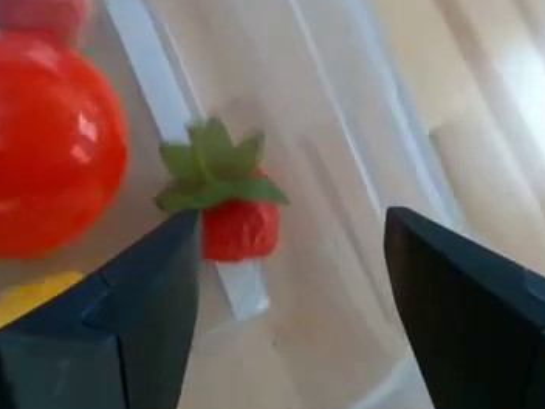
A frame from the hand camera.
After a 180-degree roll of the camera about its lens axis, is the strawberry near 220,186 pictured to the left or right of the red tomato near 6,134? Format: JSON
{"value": "left"}
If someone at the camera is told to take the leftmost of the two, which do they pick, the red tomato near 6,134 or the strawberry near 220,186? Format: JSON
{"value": "the red tomato"}
